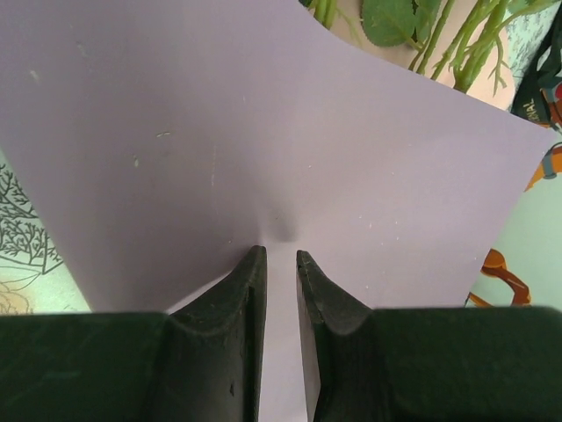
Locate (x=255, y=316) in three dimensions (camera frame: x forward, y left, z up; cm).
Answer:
(9.2, 0.6, -2.8)

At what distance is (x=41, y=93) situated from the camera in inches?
4.10

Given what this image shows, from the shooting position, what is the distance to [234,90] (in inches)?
5.21

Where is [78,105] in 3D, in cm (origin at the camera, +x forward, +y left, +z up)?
(11.2, 6.5, 3.5)

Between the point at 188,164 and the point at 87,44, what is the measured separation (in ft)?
0.169

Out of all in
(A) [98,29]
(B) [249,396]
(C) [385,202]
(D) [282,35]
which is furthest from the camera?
(C) [385,202]

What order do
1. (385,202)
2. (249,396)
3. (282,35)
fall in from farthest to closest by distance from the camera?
(385,202) > (282,35) > (249,396)

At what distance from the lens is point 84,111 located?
113 millimetres

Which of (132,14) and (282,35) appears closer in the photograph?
(132,14)

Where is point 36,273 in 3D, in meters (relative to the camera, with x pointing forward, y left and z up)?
(0.123, 0.087, -0.022)

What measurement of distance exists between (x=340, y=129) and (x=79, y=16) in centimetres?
11.0

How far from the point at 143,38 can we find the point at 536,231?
0.689 metres

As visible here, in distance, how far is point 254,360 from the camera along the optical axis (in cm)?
8.5

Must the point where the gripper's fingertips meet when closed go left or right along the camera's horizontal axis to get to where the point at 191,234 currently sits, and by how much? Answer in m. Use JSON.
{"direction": "left", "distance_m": 0.039}

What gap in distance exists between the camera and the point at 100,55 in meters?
0.107

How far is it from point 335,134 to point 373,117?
0.024 m

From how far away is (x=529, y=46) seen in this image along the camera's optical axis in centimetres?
36.2

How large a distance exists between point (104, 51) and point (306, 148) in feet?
0.286

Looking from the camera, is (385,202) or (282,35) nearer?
(282,35)

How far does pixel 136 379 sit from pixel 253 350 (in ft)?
0.186

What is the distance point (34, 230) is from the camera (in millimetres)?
116

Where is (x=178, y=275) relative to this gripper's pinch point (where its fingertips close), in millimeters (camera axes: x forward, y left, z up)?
(5, 46, -10)

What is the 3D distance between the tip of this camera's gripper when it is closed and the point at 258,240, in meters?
0.020

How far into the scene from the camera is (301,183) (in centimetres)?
16.4

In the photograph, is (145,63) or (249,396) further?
(145,63)

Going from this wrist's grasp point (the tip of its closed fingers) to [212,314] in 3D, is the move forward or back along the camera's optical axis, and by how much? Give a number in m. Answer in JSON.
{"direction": "back", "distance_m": 0.071}

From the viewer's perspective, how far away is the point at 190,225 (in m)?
0.148
